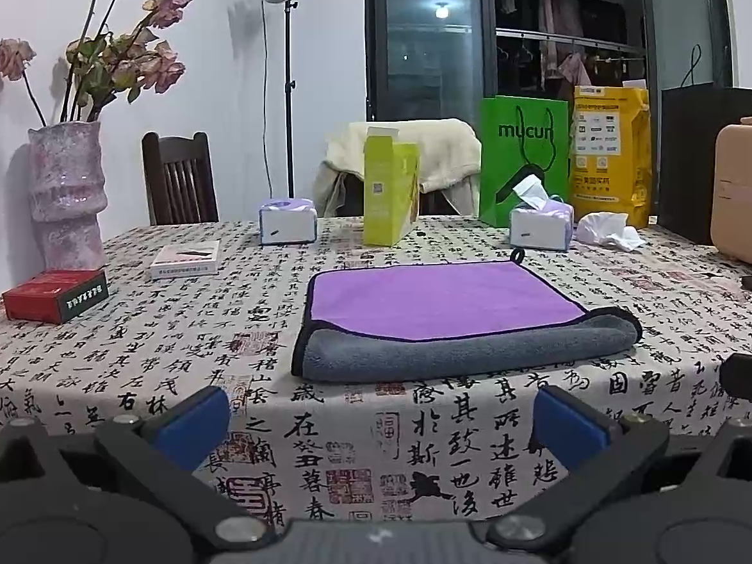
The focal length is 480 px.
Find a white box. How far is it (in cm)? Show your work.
Pixel: (287, 219)
Opposite edges: (259, 222), (316, 219)
Apparent size = √((316 - 259)² + (222 - 219)²) = 57 px
True size ≈ 10.1 cm
Distance = focal length · true size / apparent size = 480 · 10.1 / 57 = 85.1 cm
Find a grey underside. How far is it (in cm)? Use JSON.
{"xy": [337, 355], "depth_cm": 34.5}
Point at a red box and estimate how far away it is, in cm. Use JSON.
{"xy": [56, 297], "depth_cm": 44.7}
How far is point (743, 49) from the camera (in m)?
2.233
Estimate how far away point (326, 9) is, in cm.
211.9
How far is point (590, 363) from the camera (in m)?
0.370
